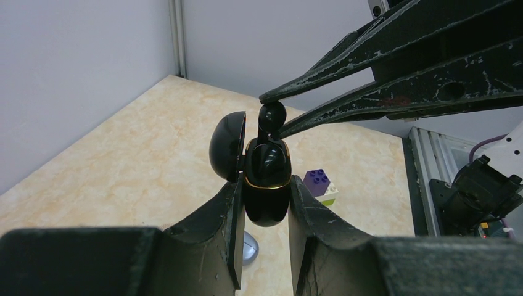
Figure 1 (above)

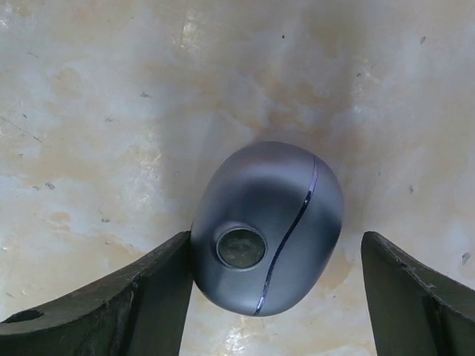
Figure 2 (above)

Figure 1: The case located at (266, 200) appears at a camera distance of 0.118m.
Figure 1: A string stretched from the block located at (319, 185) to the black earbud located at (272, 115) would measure 0.346m.
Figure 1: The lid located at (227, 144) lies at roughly 0.120m from the camera.
